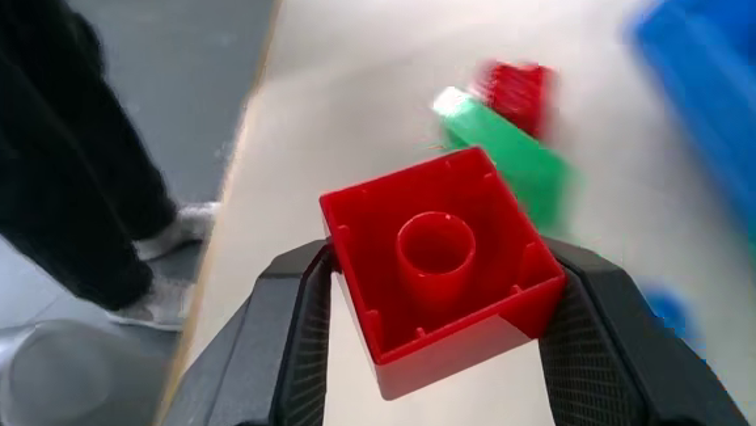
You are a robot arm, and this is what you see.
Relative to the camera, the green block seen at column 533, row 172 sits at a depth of 17.6 cm.
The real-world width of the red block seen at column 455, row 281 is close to 3.1 cm.
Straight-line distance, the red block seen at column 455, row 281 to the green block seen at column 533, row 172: 10.2 cm.
